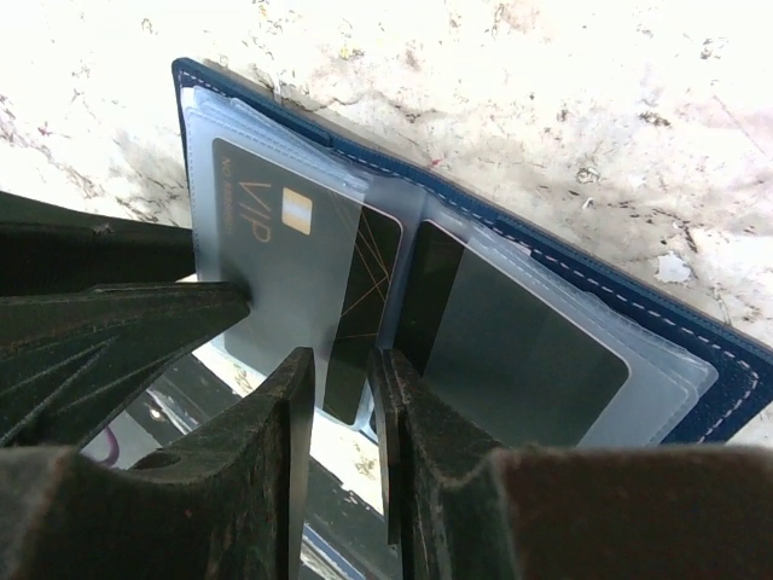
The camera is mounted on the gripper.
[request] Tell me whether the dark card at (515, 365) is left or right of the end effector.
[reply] Aligning the TCP with the dark card at (515, 365) requires a shift to the right.
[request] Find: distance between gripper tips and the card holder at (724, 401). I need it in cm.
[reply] From the fingertips, the distance to the card holder at (724, 401) comes to 9.0 cm.
